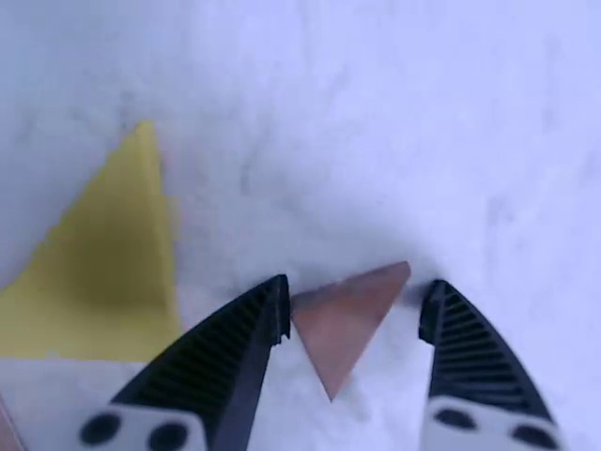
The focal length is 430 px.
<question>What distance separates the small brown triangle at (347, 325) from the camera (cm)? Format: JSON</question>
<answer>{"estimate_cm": 12.0}</answer>
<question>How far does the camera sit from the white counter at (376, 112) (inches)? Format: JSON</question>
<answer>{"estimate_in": 4.0}</answer>
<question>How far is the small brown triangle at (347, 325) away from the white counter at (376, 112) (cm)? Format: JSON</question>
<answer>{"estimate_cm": 5.9}</answer>
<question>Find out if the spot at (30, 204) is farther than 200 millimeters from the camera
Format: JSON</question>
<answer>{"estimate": false}</answer>
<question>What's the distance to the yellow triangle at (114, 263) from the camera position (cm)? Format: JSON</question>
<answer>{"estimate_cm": 11.8}</answer>
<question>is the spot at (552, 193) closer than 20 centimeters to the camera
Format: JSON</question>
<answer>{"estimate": true}</answer>
